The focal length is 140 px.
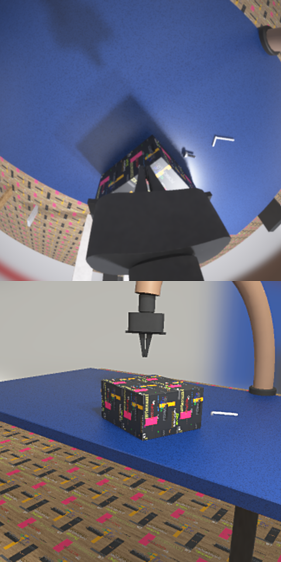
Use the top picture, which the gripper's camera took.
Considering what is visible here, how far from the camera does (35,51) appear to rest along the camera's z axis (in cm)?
20.7

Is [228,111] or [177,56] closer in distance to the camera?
[177,56]

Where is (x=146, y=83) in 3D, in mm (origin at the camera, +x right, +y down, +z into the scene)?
(13, -110, 261)

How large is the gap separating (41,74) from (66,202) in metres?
1.700

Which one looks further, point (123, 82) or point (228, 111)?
point (228, 111)

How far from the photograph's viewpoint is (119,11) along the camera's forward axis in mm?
197

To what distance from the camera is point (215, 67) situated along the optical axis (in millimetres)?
253

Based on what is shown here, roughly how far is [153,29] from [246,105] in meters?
0.284

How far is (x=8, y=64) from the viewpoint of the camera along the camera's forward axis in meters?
0.203

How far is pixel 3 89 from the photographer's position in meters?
0.226

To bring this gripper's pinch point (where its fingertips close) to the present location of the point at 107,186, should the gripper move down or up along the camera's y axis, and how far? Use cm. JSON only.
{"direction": "down", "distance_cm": 5.8}

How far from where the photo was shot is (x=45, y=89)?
0.805ft

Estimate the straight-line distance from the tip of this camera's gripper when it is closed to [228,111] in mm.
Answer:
262

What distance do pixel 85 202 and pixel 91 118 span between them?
0.848 ft

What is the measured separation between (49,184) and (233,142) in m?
0.524

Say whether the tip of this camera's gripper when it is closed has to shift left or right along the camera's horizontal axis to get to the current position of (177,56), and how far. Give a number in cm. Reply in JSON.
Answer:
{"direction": "right", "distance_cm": 7.1}

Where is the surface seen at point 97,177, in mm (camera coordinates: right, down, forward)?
(-107, 94, 339)

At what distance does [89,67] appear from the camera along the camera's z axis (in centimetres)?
23.9

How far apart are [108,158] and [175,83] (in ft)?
0.711

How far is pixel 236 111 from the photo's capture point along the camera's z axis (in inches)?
11.65

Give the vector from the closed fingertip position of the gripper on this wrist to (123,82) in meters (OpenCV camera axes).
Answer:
(-0.037, -0.144, 0.089)

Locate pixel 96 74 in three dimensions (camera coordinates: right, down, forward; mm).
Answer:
(-84, -128, 247)

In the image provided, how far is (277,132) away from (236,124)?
23.0 cm

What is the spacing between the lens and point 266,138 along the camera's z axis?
335 mm
